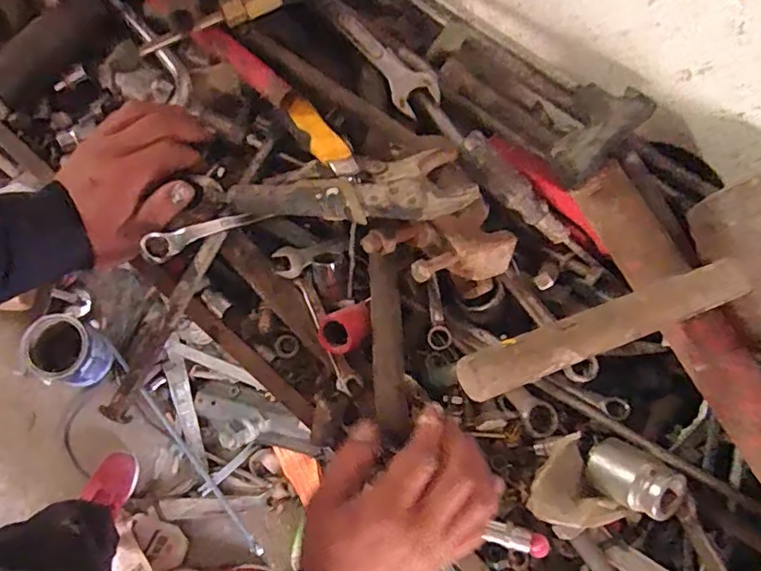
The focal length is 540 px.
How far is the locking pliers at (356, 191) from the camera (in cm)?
43.3
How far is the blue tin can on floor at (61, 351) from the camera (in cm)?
137.4
